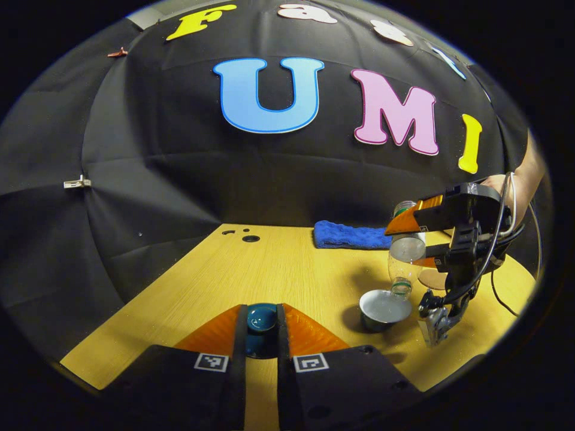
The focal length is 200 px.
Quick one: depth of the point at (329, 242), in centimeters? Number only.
53.0
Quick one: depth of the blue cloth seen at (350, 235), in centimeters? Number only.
57.1
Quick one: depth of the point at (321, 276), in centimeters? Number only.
37.4
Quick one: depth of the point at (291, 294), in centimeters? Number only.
31.2
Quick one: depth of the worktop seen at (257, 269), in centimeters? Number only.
39.3
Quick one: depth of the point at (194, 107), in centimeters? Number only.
46.1
